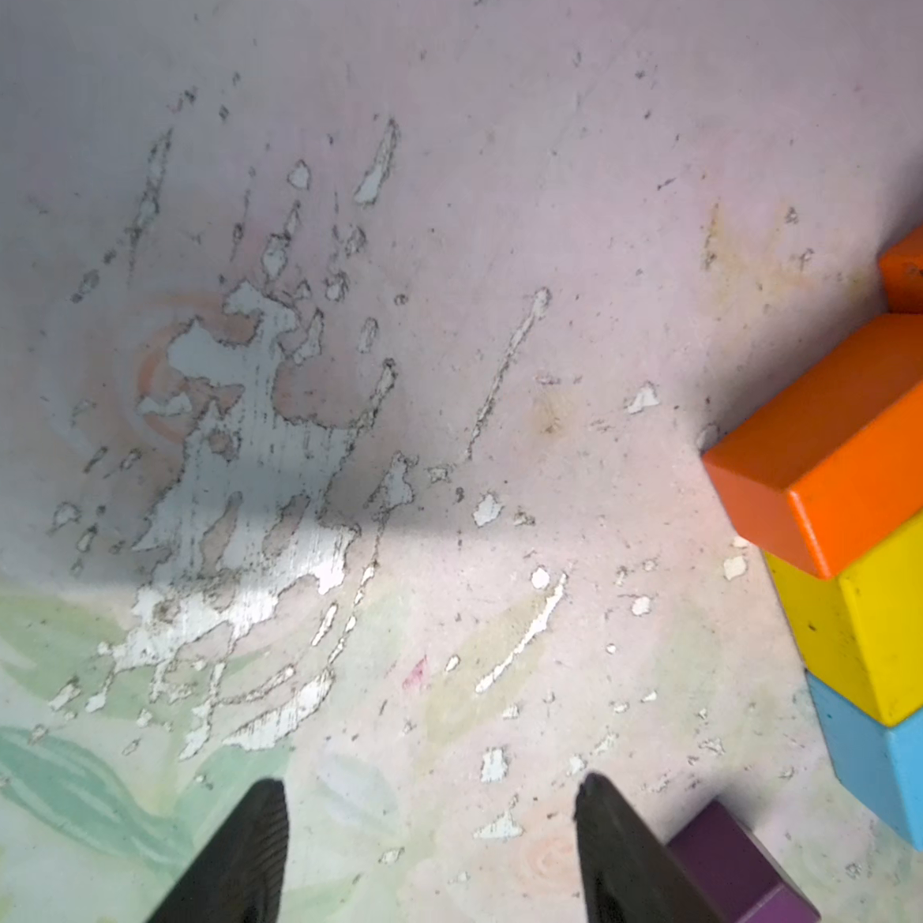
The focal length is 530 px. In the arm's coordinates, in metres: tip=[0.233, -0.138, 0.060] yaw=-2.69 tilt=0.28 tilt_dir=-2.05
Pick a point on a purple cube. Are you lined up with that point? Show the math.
Purple cube: pixel (733, 872)
Where the gripper would land: (395, 622)
Offset right in the image ≈ 0.102 m
Offset up in the image ≈ -0.086 m
Image right, in the arm's axes = (cos(yaw), sin(yaw)) = (cos(-2.69), sin(-2.69)) = (-0.900, -0.436)
Image up, in the arm's axes = (-sin(yaw), cos(yaw)) = (0.436, -0.900)
Move = offset right × image right + offset up × image up = 0.102 × (-0.900, -0.436) + (-0.086) × (0.436, -0.900) = (-0.129, 0.033) m
Goal = tip + move = (0.233, -0.138) + (-0.129, 0.033) = (0.104, -0.105) m
Length of the move = √((-0.129)² + 0.033²) = 0.133 m
Lined up (within 0.02 m)? 0.133 ≥ 0.02, so no
